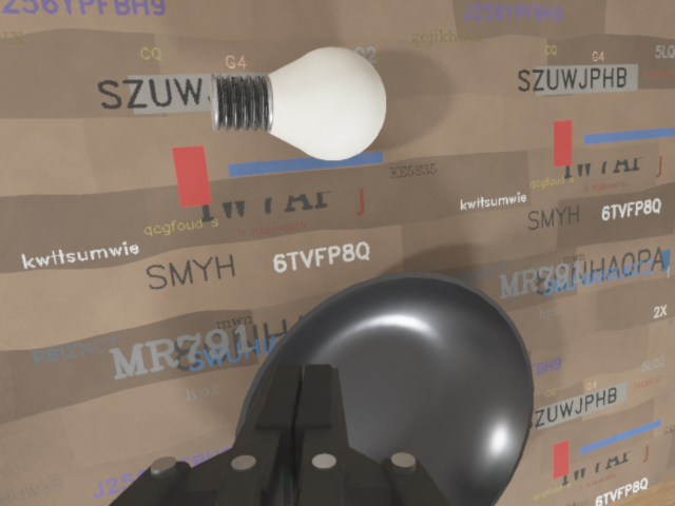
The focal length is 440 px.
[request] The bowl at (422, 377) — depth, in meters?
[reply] 0.283 m
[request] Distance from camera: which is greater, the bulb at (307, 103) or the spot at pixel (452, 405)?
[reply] The spot at pixel (452, 405)
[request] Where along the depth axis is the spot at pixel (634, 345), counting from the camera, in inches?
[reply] 13.6 in
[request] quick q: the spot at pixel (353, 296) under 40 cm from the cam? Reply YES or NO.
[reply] YES
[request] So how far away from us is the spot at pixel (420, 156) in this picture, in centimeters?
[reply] 26.3 cm
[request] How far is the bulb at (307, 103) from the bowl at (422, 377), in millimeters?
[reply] 186 mm
